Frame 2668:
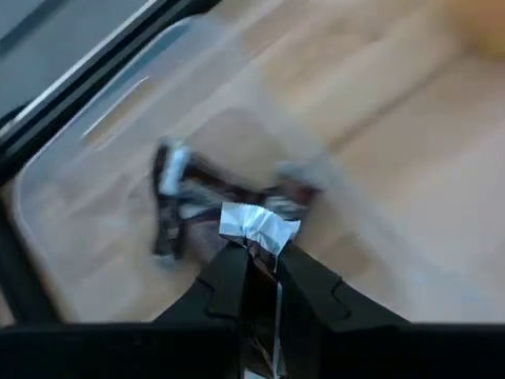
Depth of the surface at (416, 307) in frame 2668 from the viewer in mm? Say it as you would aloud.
two hundred four millimetres
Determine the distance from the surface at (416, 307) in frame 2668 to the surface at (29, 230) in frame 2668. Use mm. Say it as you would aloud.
two hundred seventy-eight millimetres
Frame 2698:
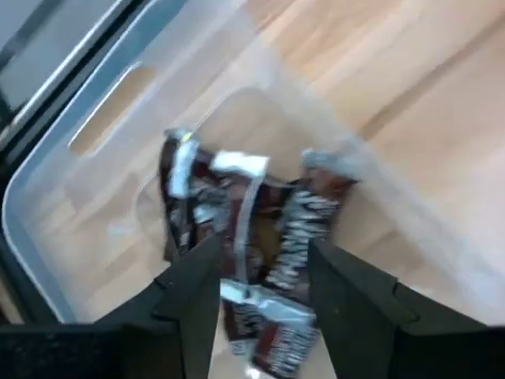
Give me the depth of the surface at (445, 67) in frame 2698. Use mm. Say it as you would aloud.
one hundred seventy-nine millimetres
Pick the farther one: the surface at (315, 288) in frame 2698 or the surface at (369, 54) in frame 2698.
the surface at (369, 54) in frame 2698
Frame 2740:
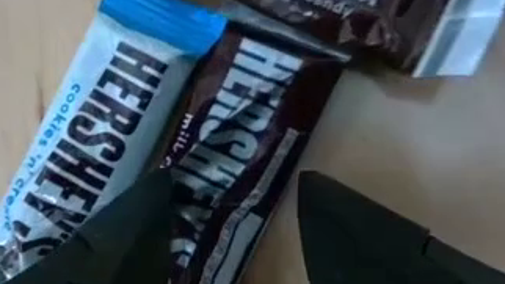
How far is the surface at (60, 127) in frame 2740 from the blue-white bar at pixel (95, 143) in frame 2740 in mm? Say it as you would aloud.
nine millimetres
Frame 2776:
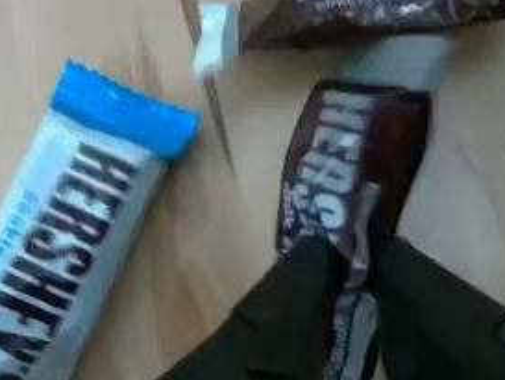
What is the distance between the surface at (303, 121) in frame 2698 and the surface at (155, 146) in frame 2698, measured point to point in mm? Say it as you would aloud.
ninety-five millimetres
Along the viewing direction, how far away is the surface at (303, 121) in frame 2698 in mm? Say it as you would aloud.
one hundred ninety-seven millimetres
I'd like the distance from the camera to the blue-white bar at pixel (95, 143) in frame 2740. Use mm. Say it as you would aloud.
one hundred seven millimetres
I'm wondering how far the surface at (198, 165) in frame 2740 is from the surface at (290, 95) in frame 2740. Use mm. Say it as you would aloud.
twenty-four millimetres
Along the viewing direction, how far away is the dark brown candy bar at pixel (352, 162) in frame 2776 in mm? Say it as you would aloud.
one hundred eleven millimetres
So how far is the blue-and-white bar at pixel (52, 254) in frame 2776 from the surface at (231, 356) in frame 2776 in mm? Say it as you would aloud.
sixty-six millimetres
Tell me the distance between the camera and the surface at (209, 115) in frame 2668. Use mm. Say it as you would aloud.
two hundred forty millimetres
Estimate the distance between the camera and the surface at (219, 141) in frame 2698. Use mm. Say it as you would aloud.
two hundred ten millimetres
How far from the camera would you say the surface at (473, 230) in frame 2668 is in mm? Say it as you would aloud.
two hundred four millimetres
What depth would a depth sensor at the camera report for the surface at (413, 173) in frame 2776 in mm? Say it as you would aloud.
one hundred seventeen millimetres
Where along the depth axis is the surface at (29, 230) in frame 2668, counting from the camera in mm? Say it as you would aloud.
two hundred fifty-four millimetres
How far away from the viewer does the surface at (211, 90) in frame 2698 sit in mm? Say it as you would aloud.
two hundred twelve millimetres
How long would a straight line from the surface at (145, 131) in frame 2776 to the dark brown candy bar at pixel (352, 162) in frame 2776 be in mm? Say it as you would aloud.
forty-three millimetres
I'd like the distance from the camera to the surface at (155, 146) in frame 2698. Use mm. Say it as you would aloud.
two hundred twenty-one millimetres
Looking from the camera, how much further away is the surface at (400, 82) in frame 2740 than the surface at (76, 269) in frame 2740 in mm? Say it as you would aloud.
forty-eight millimetres
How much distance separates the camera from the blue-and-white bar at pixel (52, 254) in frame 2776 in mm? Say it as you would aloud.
one hundred nineteen millimetres
